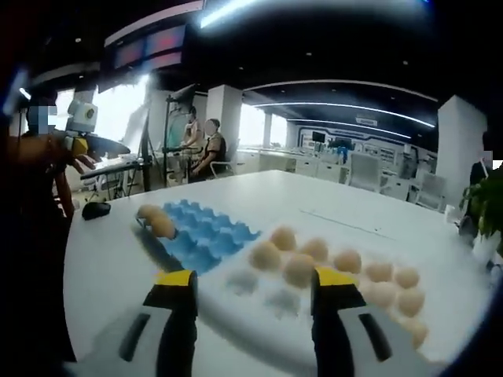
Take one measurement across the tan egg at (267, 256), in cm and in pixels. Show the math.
True size ~ 3.8 cm
Edge pixels: (250, 256), (280, 256)
Apparent size = 280 - 250 = 30 px
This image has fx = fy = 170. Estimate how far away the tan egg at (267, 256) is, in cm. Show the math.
Depth = focal length * true size / apparent size = 170 * 3.8 / 30 = 21.5 cm
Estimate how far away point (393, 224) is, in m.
0.38
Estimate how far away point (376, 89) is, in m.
2.47
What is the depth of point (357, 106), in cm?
379.5
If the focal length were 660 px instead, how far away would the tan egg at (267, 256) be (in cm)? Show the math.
Depth = focal length * true size / apparent size = 660 * 3.8 / 30 = 83.6 cm
